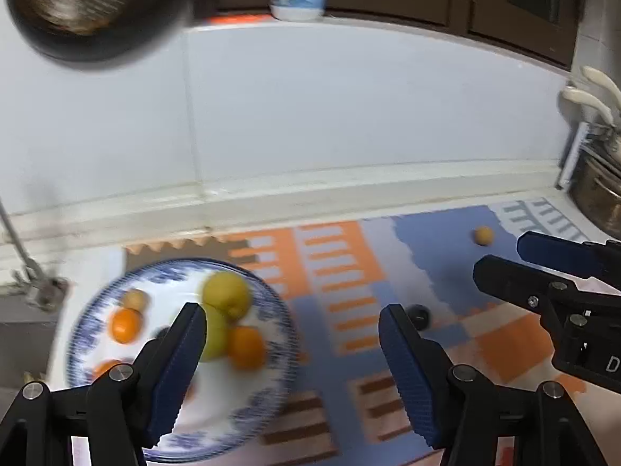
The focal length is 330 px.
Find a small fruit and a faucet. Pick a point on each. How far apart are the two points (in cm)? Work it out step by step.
Small fruit: at (226, 292), depth ≈ 28.2 cm
Faucet: at (46, 292), depth ≈ 31.3 cm
Difference in the image plane ≈ 24.5 cm
Depth difference = 31.3 − 28.2 = 3.1 cm
Total distance = √(difference in the image plane² + depth difference²) = √(24.5² + 3.1²) = 24.7 cm
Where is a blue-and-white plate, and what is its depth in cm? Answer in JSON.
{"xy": [229, 407], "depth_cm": 22.8}
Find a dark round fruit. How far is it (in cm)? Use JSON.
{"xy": [421, 314], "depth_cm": 28.9}
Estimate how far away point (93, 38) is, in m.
0.230
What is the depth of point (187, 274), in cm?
34.0
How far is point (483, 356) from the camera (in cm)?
26.6
